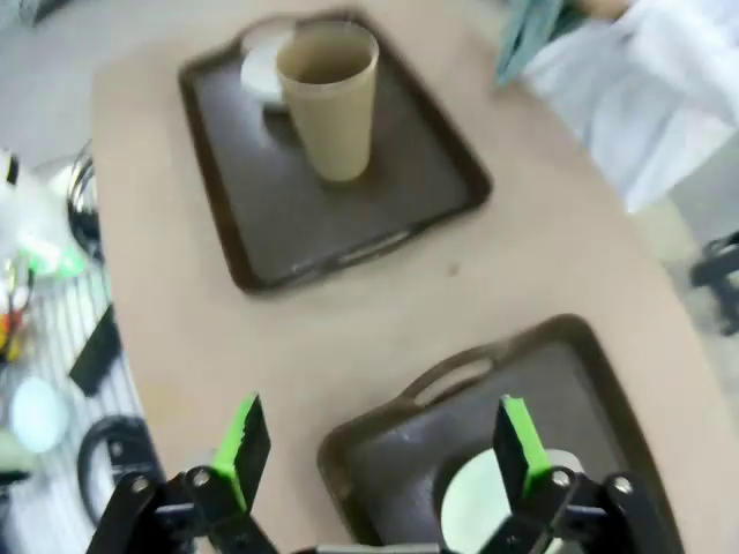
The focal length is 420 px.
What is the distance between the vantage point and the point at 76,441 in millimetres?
499

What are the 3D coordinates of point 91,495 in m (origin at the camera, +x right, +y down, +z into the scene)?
(-0.429, 0.317, 0.475)

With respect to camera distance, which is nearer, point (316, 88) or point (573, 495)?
point (573, 495)

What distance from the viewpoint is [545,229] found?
426 mm

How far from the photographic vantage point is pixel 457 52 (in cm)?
51.6

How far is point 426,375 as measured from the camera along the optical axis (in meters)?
0.352

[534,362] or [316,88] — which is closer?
[316,88]

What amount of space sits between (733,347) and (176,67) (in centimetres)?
200.8

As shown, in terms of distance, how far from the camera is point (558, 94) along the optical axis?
489 mm

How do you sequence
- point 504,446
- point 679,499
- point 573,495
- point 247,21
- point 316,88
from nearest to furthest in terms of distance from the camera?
point 573,495, point 504,446, point 316,88, point 679,499, point 247,21

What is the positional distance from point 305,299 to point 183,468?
0.699 ft

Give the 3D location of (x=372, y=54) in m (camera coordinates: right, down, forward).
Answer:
(-0.002, -0.190, 0.308)

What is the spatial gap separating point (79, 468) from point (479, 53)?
848mm

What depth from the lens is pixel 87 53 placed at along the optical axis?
5.893ft

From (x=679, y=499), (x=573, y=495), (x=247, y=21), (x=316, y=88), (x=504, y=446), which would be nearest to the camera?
(x=573, y=495)

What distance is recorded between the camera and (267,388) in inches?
15.05

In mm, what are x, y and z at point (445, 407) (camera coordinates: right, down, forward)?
(65, 112, 371)

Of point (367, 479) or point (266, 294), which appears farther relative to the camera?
point (266, 294)

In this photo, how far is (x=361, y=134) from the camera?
372 millimetres

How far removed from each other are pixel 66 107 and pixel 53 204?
1790mm

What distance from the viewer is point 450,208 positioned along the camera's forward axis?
0.433 meters

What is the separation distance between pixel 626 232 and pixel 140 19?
8.854ft

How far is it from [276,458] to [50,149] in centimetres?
214.7
